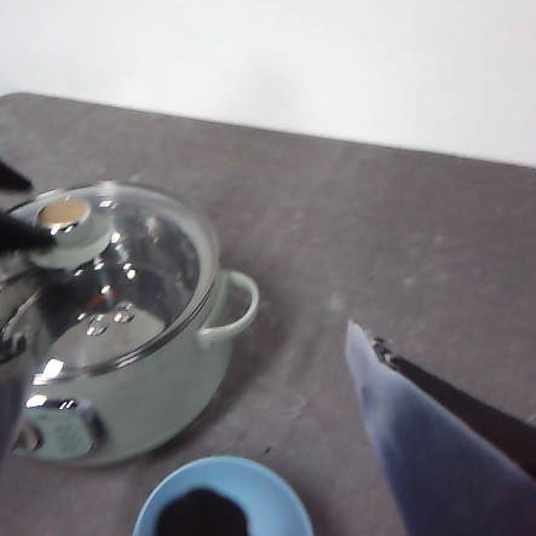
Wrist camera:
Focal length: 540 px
- Can you see a blue bowl? Yes or no?
- yes
